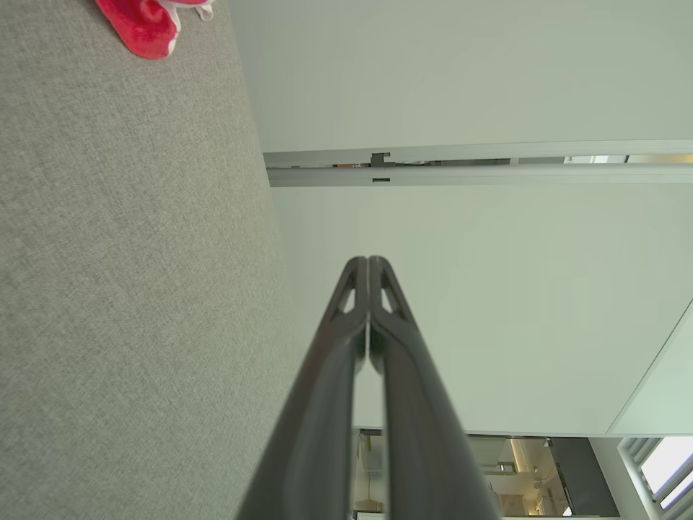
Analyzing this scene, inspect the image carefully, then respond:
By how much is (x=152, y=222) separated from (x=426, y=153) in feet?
1.84

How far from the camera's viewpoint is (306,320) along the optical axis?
0.96 m

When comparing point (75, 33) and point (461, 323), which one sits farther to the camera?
point (461, 323)

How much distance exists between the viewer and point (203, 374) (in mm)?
256

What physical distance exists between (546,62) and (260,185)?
1.694 ft

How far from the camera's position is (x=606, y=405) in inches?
43.44

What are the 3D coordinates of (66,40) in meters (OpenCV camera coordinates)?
(-0.123, -0.097, 0.149)

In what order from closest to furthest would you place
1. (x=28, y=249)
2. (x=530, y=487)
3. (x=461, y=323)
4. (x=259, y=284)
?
1. (x=28, y=249)
2. (x=259, y=284)
3. (x=461, y=323)
4. (x=530, y=487)

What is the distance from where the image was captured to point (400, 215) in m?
0.75

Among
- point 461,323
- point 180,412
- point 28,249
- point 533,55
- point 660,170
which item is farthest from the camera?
point 461,323

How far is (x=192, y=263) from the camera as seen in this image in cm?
24.3

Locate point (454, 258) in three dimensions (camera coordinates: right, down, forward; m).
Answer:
(0.252, -0.003, 0.811)

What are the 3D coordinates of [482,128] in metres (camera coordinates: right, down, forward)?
(0.248, -0.240, 0.624)

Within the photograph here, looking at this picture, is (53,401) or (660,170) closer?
(53,401)

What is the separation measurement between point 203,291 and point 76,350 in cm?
9.9

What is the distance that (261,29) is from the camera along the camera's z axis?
1.849ft

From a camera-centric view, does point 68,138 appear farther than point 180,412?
No

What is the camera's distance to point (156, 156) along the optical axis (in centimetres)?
20.7

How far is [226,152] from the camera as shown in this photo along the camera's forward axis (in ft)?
0.96

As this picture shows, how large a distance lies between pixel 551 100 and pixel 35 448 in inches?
29.26

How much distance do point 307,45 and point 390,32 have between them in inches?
5.46

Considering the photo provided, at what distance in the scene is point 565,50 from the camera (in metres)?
0.54

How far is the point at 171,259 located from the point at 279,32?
50.6cm
